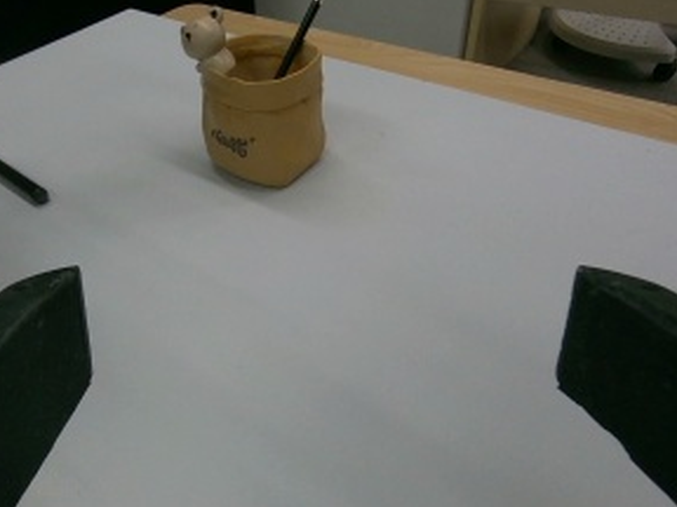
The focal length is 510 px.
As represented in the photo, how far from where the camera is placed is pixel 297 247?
0.988 feet

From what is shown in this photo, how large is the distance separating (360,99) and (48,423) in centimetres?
39.1

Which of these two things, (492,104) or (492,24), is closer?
(492,104)

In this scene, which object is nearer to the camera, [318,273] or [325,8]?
[318,273]

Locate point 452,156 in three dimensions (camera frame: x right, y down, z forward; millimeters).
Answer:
(78, -68, 367)

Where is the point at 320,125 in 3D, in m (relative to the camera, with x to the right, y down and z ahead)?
(-0.013, -0.085, 0.341)

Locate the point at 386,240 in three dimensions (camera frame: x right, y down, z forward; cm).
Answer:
(2.7, -0.8, 30.5)

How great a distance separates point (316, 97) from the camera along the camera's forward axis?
1.050 ft

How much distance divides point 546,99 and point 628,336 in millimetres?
426

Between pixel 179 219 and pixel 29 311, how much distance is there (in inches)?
10.28

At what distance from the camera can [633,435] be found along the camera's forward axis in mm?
84

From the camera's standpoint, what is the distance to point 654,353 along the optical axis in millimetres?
79

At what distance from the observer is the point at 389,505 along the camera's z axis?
0.652 feet

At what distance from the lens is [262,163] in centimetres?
32.5

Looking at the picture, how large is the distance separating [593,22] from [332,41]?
1.532m

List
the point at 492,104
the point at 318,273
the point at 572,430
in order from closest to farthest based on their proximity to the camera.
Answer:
the point at 572,430
the point at 318,273
the point at 492,104

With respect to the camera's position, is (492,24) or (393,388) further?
(492,24)

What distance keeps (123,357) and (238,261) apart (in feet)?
0.275

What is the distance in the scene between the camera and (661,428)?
79 millimetres

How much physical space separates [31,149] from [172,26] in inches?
10.07

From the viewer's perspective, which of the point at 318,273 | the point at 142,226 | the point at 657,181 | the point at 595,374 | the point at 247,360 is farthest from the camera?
the point at 657,181

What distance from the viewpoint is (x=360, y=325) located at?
26.1 cm

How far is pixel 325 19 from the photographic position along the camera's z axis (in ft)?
5.066
